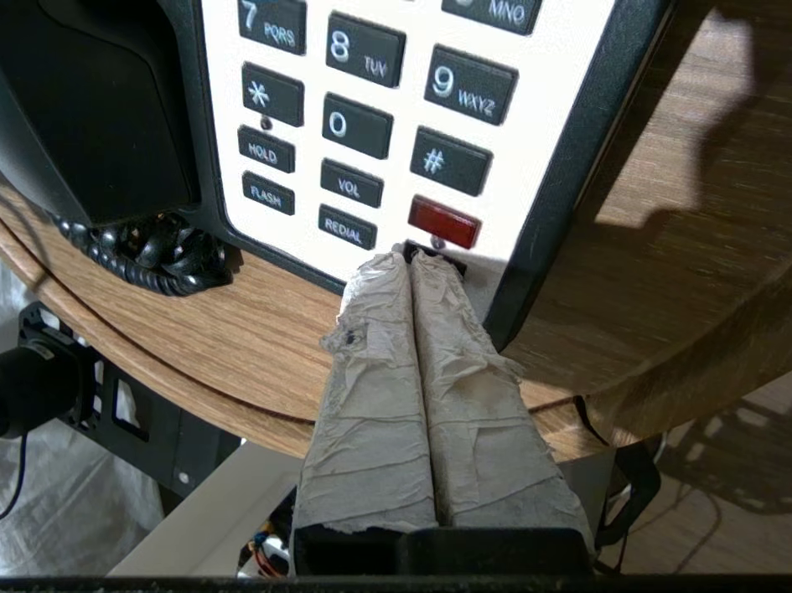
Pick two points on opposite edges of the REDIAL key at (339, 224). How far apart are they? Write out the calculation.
Real span ≈ 1.4 cm
Endpoints: (319, 216), (374, 239)
Span in pixels = √((374 − 319)² + (239 − 216)²) = 60 px
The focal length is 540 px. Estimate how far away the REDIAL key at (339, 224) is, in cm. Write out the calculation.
Depth = focal length × real span / span in pixels = 540 × 1.4 / 60 = 12.6 cm
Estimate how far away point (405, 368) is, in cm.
9.4
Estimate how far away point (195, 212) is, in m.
0.146
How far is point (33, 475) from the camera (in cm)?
85.2
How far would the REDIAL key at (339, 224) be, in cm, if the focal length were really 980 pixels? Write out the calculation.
Depth = focal length × real span / span in pixels = 980 × 1.4 / 60 = 22.9 cm
